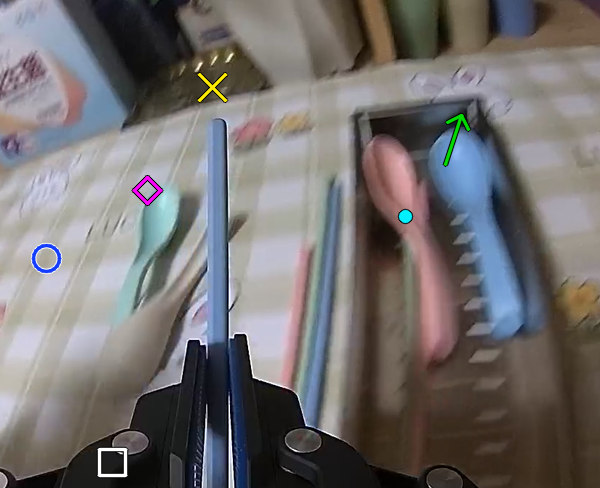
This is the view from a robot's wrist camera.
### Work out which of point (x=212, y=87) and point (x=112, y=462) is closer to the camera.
point (x=112, y=462)

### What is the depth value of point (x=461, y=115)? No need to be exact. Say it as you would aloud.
thirty centimetres

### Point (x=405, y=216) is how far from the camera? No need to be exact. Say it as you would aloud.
twenty-six centimetres

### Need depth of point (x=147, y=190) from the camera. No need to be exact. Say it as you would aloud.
forty centimetres

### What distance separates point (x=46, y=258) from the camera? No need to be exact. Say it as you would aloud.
thirty-seven centimetres

